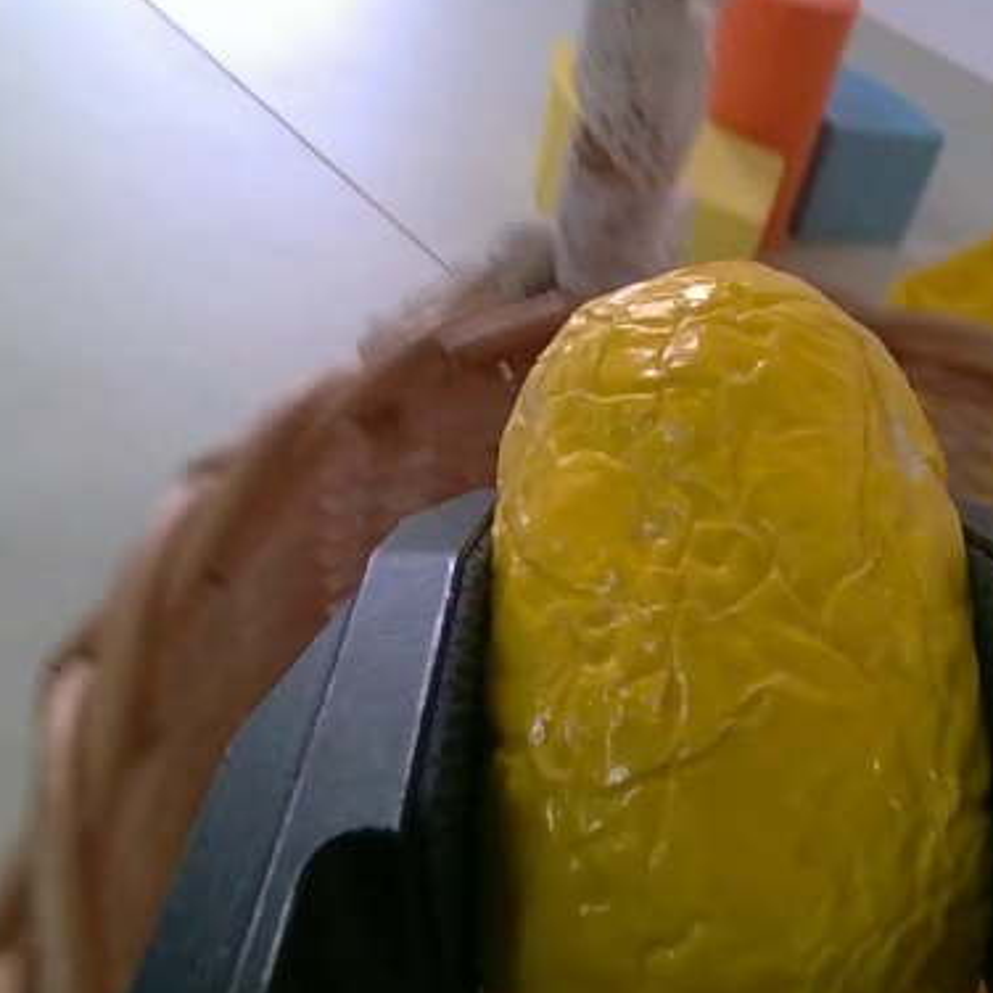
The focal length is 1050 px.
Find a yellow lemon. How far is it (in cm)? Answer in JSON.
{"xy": [743, 867], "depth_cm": 6.3}
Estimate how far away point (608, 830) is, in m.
0.065
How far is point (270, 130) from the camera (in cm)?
40.8
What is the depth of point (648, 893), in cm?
6.4
